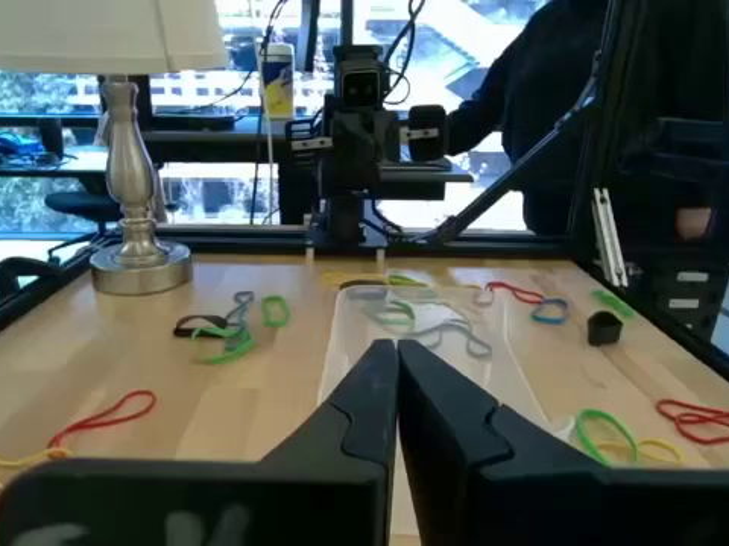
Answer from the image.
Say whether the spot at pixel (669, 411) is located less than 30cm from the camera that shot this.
No.
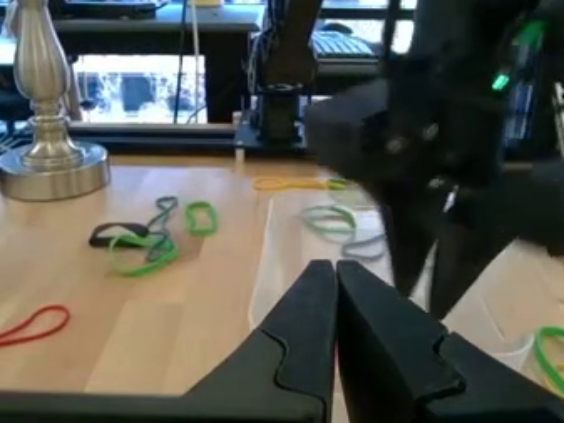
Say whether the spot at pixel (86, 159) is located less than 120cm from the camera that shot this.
Yes.
